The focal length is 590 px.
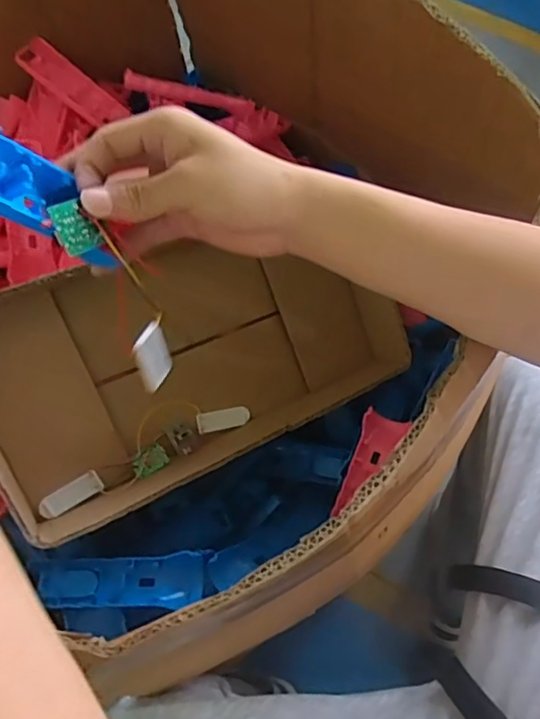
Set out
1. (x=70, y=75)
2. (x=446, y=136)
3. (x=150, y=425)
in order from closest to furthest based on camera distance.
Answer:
(x=446, y=136), (x=150, y=425), (x=70, y=75)

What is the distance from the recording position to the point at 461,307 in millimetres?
354

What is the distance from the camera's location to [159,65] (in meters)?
0.817

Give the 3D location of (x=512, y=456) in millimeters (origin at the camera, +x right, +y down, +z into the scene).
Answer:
(249, 100, 577)

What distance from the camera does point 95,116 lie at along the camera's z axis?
28.99 inches

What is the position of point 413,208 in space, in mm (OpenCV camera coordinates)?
(85, -88, 342)

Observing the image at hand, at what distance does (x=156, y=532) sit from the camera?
2.078 feet

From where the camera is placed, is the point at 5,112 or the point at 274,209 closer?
the point at 274,209

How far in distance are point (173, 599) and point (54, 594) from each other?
106 millimetres

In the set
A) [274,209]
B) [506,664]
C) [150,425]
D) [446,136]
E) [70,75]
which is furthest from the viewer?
[70,75]

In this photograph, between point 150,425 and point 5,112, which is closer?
point 150,425

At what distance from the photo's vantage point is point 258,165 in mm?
330

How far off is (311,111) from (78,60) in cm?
28.7

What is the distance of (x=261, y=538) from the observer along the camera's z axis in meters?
0.623

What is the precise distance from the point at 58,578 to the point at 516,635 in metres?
0.408

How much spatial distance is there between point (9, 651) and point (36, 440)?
36.2cm

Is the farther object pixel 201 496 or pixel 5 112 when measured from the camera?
pixel 5 112

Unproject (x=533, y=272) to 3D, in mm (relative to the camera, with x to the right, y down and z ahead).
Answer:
(155, -51, 334)

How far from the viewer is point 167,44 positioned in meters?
0.797

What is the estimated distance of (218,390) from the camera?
0.664m

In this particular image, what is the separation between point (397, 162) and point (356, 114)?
0.246 ft

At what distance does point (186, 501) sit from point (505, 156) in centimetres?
45.5

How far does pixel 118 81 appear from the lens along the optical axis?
814mm
